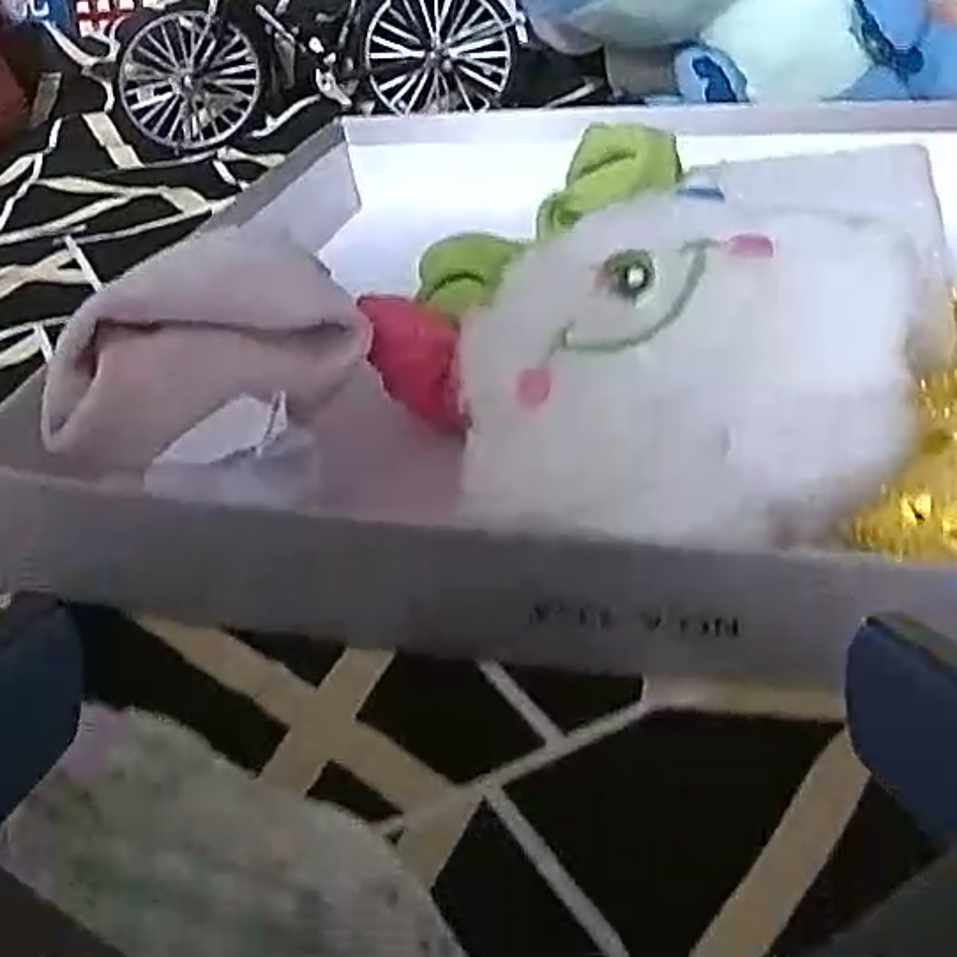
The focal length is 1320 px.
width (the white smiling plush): 3.4 inches.
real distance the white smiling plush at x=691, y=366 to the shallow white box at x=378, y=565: 2.7 inches.
